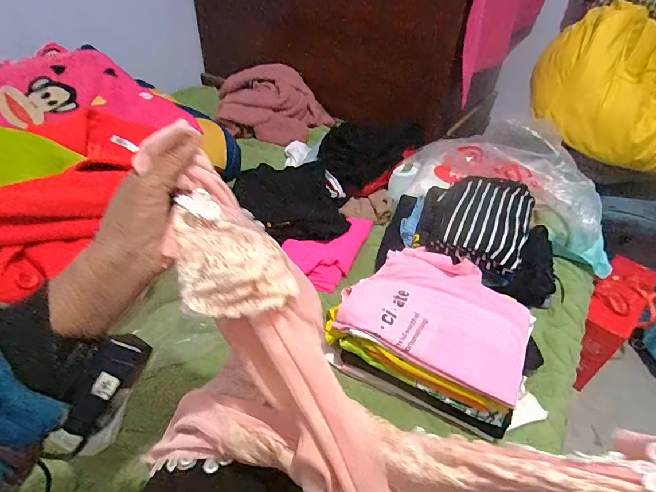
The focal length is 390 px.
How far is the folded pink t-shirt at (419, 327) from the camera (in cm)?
62.4
